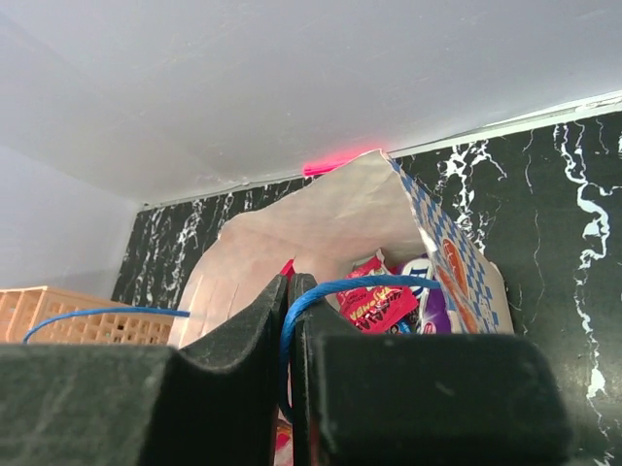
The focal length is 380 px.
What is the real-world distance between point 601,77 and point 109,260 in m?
1.06

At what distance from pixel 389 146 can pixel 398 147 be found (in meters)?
0.02

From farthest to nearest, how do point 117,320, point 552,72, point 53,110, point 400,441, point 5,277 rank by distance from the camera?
point 5,277, point 53,110, point 117,320, point 552,72, point 400,441

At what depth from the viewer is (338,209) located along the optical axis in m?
0.34

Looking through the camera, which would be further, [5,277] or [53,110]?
[5,277]

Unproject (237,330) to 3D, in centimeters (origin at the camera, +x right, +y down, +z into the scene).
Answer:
(-1.7, 2.2, 8.8)

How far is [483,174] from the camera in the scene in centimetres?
49.6

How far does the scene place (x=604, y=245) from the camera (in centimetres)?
39.1

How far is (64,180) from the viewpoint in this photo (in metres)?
0.92

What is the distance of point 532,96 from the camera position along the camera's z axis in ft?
1.54

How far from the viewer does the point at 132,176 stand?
88.8 cm

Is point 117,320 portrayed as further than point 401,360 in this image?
Yes

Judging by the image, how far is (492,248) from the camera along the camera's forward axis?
0.46m

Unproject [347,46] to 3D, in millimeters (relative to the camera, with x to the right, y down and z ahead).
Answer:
(42, -226, 449)

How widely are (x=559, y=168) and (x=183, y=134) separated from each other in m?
0.58

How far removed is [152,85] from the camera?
575mm

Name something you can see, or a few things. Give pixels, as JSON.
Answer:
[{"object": "blue cord handle", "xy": [360, 283]}]

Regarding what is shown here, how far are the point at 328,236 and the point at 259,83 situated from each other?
0.904 ft
